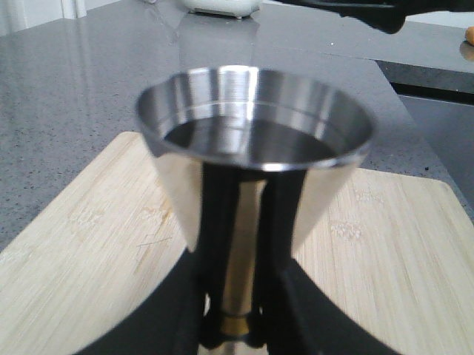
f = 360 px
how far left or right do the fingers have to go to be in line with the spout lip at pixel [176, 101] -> left 14 mm
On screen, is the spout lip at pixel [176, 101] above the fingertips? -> yes
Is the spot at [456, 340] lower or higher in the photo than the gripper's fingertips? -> lower
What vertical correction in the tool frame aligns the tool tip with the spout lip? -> up 55 mm
